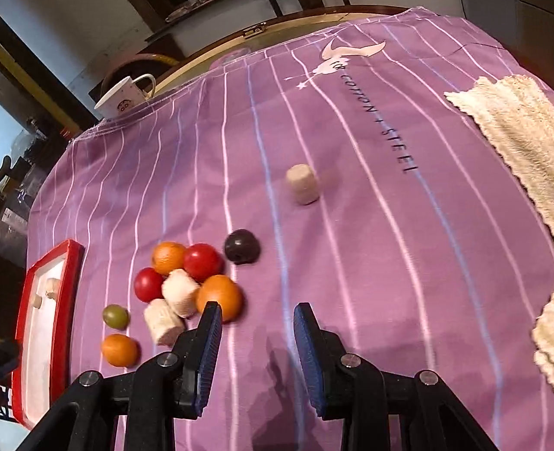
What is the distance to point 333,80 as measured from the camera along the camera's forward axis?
0.286 metres

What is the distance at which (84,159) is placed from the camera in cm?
44.0

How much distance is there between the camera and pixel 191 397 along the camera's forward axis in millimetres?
61

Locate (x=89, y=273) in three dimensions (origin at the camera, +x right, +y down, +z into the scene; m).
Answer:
(-0.254, 0.063, 0.292)

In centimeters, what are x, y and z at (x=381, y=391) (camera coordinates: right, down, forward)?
(3.1, 4.6, 6.1)

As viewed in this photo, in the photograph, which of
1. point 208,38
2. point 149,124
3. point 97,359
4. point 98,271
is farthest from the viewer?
point 208,38

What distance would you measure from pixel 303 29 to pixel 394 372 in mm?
639

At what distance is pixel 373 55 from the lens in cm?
30.7

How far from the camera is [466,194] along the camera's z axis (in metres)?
0.172

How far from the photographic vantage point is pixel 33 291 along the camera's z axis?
33.8 cm

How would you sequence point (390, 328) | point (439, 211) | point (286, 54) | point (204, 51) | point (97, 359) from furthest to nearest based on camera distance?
point (204, 51)
point (286, 54)
point (97, 359)
point (439, 211)
point (390, 328)

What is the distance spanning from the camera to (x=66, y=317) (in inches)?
9.81

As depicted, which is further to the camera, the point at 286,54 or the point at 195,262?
the point at 286,54

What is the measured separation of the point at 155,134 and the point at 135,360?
368mm

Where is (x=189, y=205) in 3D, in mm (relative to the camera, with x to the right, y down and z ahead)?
(-94, -22, 273)

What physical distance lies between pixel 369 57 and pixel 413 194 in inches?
9.66

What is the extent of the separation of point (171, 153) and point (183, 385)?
13.75 inches

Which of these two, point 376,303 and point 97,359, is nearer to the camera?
point 376,303

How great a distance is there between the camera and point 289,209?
0.736 ft

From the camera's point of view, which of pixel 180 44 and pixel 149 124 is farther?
pixel 180 44

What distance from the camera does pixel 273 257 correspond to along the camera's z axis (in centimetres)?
20.6

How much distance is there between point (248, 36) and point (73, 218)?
2.251ft

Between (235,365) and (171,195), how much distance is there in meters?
0.207
